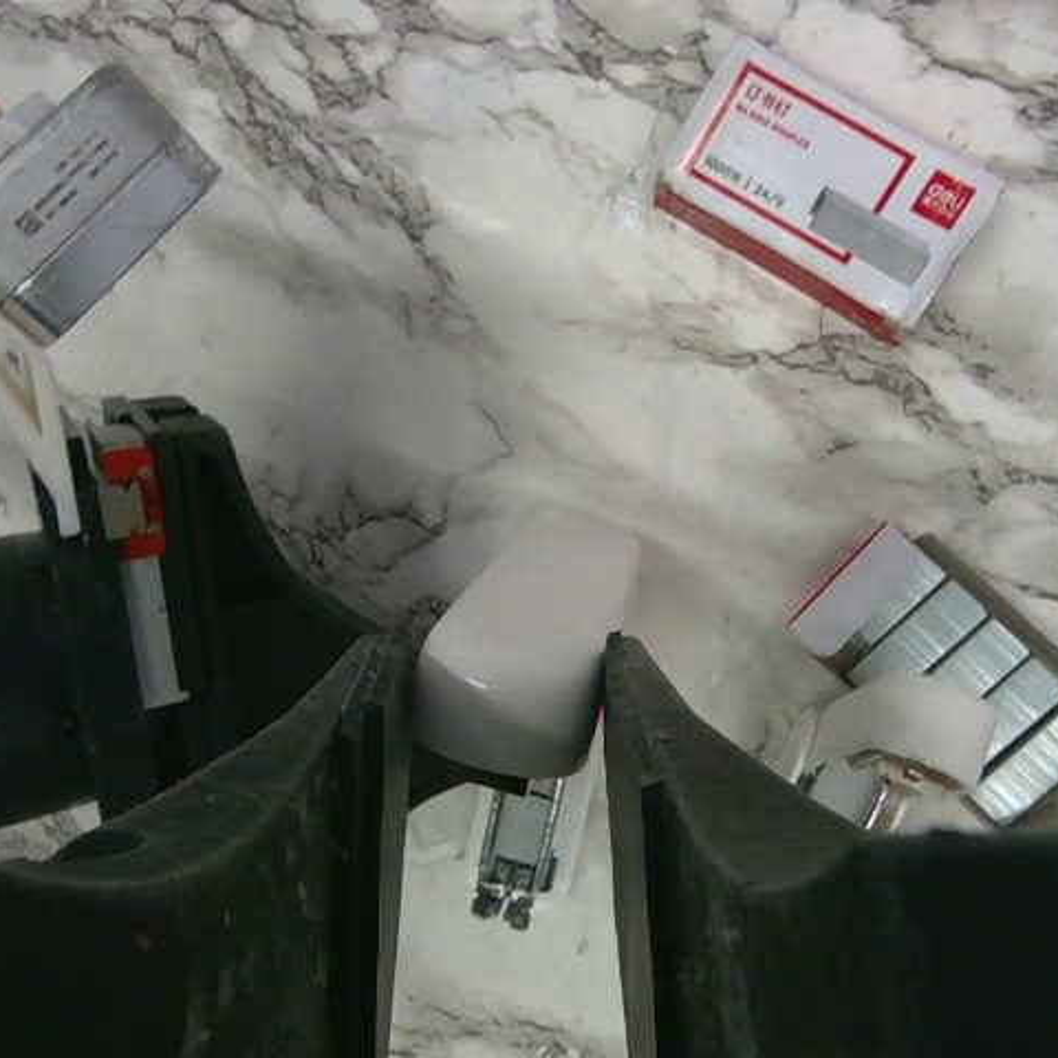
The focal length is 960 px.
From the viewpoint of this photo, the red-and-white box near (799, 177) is 8 inches away.
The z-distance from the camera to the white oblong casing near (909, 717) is 7 inches.
